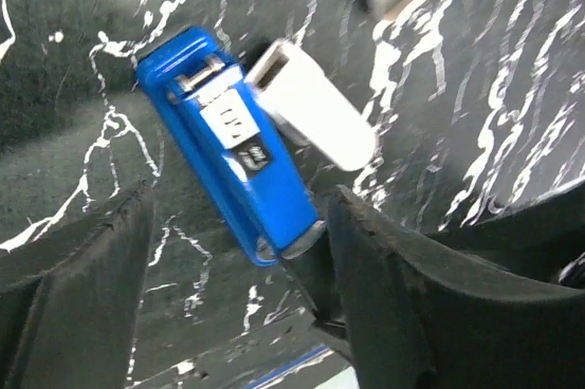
Camera distance of the blue stapler?
[A] 13.6 in
[B] 6.5 in
B

What is the maximum extent of the blue stapler?
[A] 3.8 in
[B] 7.5 in
A

